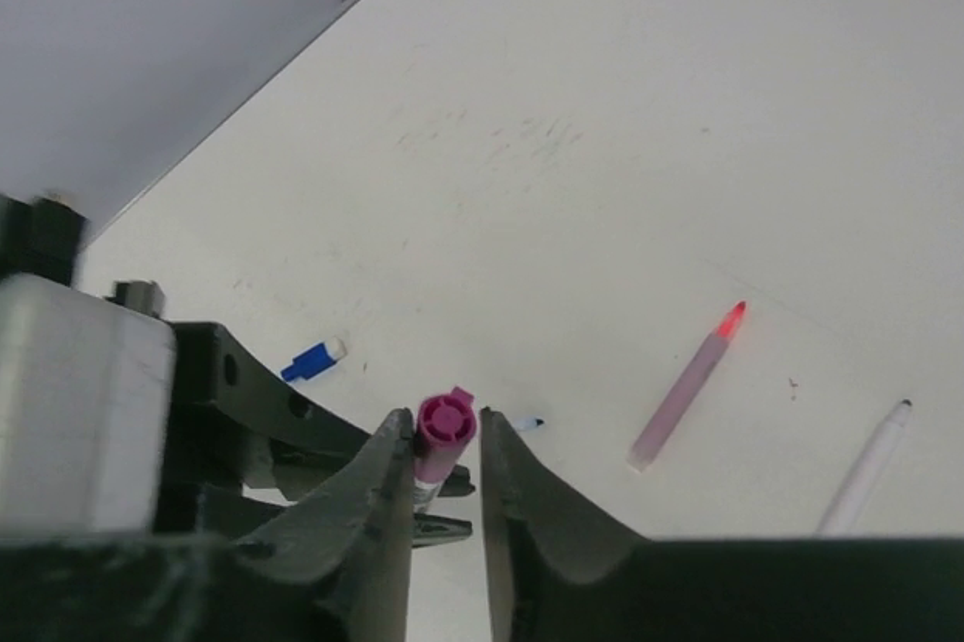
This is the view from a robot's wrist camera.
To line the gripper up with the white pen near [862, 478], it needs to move 184 millimetres to the right.
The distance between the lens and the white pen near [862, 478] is 298 millimetres.
